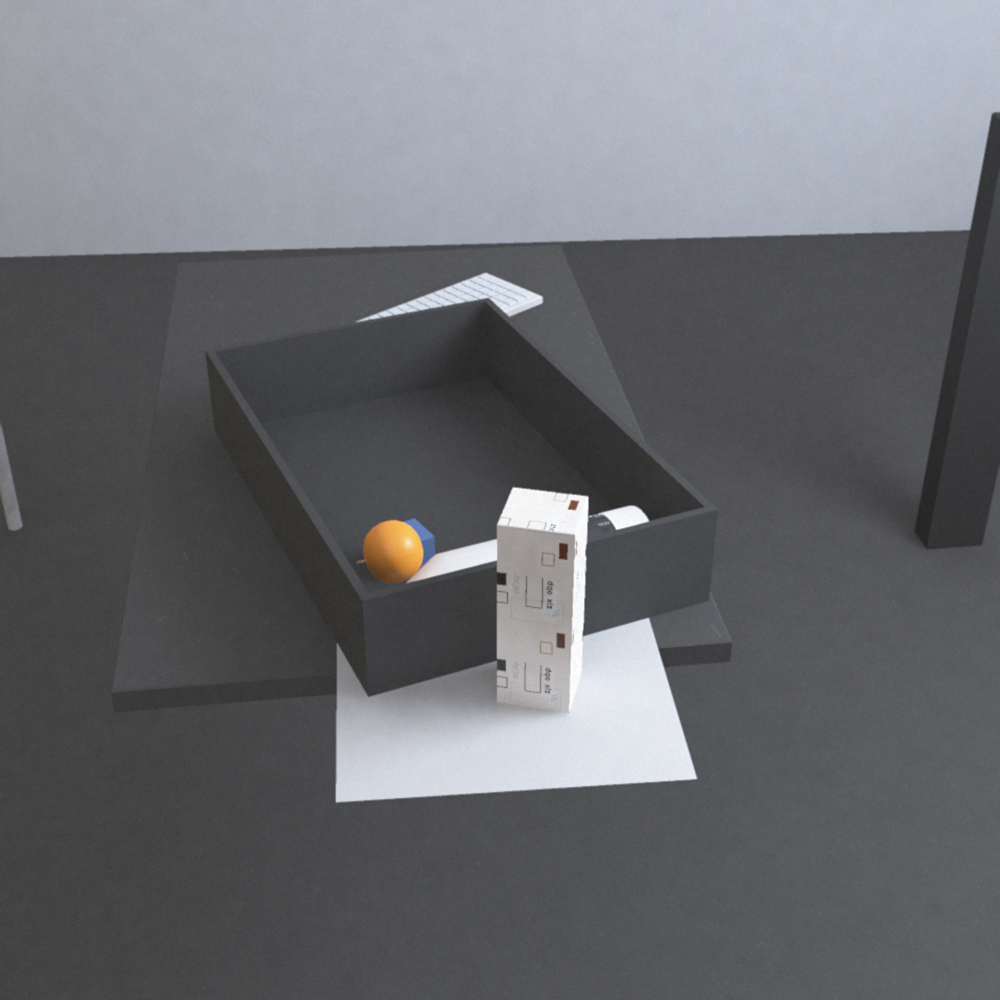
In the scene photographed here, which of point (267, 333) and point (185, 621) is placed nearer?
point (185, 621)

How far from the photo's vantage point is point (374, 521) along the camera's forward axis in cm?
171.5

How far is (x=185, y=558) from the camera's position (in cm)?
165.4

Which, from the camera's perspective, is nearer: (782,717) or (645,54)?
(782,717)

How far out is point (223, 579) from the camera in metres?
1.62

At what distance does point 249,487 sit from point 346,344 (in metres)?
0.26

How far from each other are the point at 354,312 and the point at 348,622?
88.3cm

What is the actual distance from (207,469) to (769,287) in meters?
2.50

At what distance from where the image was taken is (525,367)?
6.209ft

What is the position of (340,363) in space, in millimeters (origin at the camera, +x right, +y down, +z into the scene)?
(-215, -184, 1925)

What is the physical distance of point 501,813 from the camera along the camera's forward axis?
2.25m

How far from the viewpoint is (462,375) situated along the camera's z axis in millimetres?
2017

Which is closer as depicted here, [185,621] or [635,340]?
[185,621]

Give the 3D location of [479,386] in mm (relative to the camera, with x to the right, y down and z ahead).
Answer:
(-29, -159, 2011)

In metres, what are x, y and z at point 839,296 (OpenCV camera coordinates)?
(0.933, -0.560, 3.936)

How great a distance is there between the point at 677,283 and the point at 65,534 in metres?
1.88

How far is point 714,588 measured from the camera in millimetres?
2770

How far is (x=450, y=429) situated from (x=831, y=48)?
8.606 ft

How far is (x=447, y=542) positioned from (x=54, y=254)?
2891mm

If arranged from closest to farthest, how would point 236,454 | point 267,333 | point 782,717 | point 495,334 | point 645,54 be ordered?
point 236,454, point 495,334, point 267,333, point 782,717, point 645,54

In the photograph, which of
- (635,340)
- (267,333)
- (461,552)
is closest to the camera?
(461,552)

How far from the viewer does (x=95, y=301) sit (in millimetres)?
3903

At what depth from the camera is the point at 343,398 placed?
195.4cm
